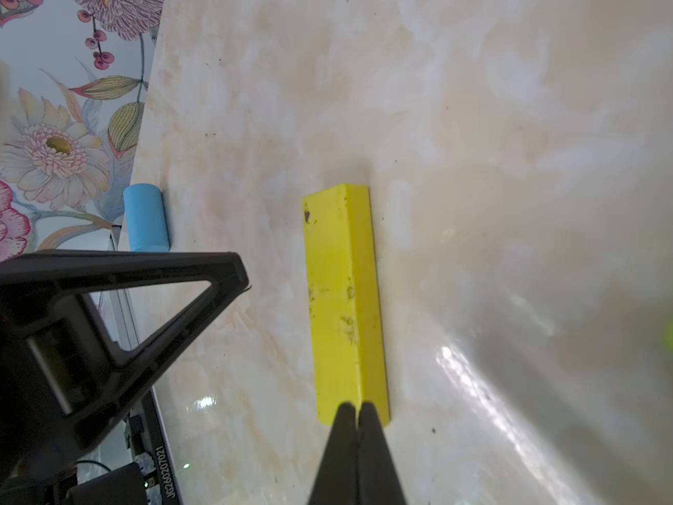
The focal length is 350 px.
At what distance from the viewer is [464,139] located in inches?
4.33

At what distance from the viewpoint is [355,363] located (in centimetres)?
13.1

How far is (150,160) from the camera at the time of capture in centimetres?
36.5

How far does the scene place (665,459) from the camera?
0.076m

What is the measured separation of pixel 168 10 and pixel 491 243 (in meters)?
0.361

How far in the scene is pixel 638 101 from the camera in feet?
0.250

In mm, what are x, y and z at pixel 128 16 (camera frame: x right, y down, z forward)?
(-214, -230, 365)

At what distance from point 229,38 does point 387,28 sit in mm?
147

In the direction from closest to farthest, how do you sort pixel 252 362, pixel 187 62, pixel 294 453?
pixel 294 453, pixel 252 362, pixel 187 62

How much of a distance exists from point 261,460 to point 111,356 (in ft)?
0.396

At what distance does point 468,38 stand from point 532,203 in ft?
0.183

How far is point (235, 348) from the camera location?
232 millimetres

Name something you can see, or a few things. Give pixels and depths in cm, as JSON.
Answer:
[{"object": "pale blue cylinder", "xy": [146, 218], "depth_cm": 31.1}]

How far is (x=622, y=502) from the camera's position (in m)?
0.083

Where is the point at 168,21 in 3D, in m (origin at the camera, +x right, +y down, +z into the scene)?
(-0.154, -0.200, 0.322)

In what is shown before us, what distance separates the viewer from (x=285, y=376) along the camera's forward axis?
7.53 inches

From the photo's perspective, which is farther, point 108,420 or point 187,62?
point 187,62

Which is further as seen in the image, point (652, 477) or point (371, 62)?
point (371, 62)
